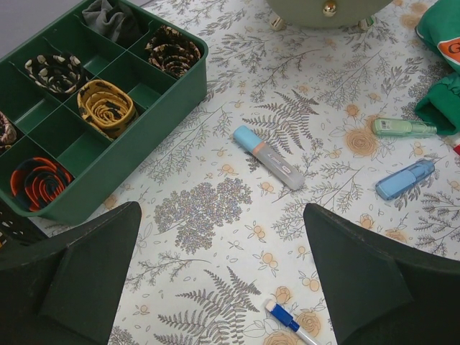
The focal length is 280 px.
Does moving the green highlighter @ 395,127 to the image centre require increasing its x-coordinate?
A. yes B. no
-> B. no
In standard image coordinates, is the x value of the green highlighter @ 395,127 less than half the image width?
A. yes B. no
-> B. no
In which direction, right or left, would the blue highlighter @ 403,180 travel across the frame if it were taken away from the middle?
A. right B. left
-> A. right
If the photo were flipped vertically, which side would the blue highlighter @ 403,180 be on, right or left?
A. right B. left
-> A. right
